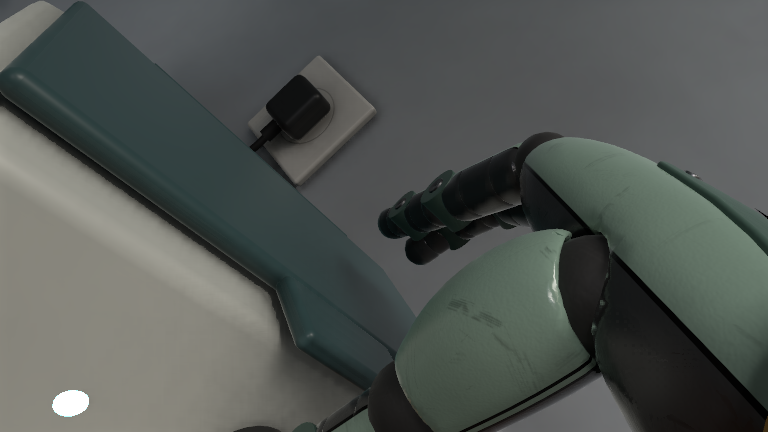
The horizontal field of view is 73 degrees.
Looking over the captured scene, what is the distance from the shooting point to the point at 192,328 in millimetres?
109

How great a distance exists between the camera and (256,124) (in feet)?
1.414

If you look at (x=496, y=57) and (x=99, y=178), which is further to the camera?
(x=496, y=57)

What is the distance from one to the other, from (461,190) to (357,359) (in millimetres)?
51

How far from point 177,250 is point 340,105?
310 millimetres

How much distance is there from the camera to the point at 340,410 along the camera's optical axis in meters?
0.102

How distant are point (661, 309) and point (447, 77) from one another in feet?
1.129

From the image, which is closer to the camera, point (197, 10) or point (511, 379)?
point (511, 379)

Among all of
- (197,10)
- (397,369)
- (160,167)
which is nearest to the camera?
(397,369)

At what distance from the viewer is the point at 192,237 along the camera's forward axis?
12.0 cm

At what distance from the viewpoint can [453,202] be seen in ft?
0.470

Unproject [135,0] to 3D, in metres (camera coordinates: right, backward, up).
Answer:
(-0.277, -0.582, 0.241)

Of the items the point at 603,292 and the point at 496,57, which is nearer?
the point at 603,292

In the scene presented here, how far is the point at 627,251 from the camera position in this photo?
0.070 meters

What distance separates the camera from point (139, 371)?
109 millimetres

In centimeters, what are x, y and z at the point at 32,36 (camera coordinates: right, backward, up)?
(-9.2, -13.6, 4.7)

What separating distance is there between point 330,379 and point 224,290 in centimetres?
3.7

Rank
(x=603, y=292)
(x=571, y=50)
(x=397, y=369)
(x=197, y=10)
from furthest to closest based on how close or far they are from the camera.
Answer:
1. (x=197, y=10)
2. (x=571, y=50)
3. (x=397, y=369)
4. (x=603, y=292)

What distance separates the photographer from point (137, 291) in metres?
0.101

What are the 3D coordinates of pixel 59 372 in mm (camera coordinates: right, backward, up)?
(-63, -102, -31)

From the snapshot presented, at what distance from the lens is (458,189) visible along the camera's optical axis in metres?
0.141

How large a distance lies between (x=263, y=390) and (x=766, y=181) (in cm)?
29.1

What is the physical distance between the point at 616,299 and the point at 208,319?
3.13 inches
